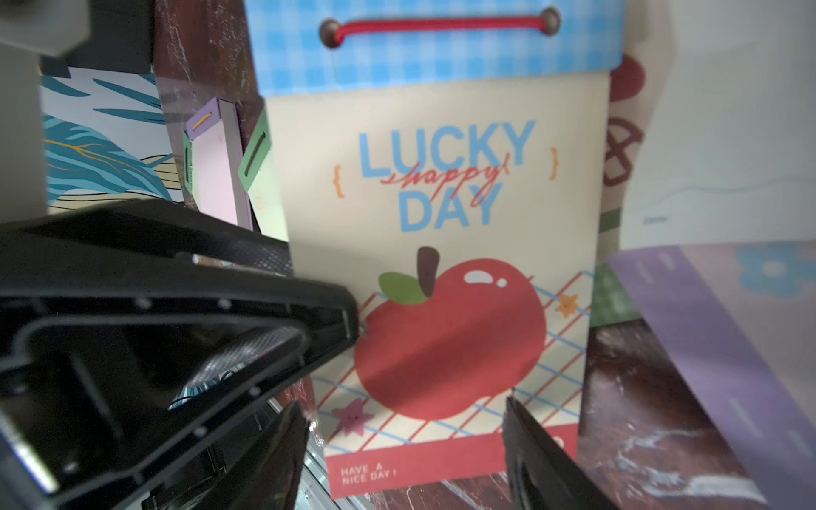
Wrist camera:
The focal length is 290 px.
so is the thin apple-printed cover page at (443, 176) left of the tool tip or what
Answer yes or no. No.
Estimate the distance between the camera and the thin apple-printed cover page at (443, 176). About 7.7 centimeters.
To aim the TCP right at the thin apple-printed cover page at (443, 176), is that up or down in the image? Up.
